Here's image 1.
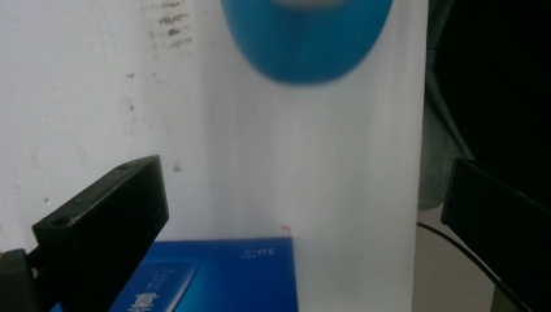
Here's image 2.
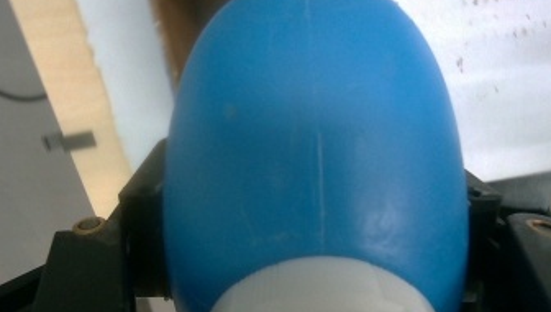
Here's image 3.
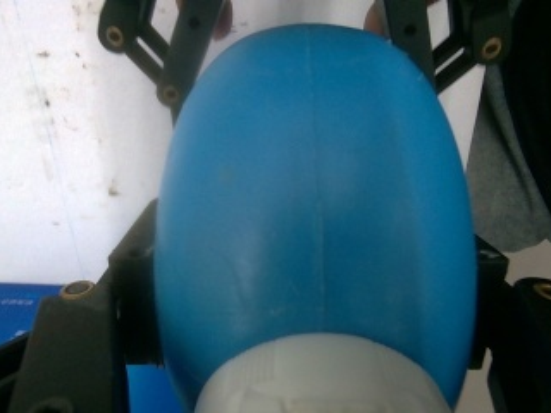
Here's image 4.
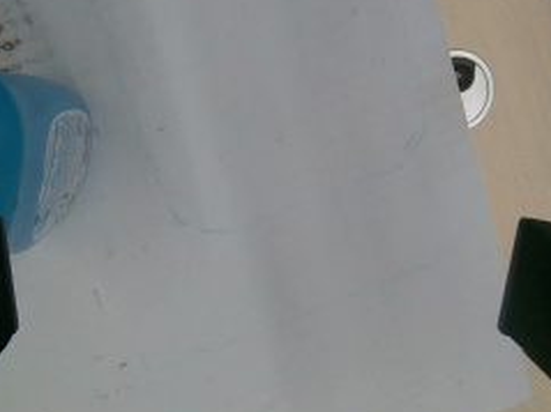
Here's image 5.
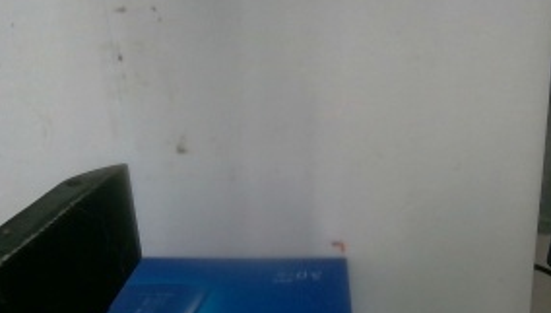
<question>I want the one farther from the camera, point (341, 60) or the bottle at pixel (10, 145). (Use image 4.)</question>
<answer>point (341, 60)</answer>
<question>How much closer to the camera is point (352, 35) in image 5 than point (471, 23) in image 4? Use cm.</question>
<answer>8.0 centimeters</answer>
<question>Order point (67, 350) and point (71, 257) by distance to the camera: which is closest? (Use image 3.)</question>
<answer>point (67, 350)</answer>
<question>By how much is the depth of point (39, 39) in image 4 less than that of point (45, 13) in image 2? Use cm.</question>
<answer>10.9 centimeters</answer>
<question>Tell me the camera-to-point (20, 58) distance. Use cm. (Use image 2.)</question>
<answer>approx. 103.2 centimeters</answer>
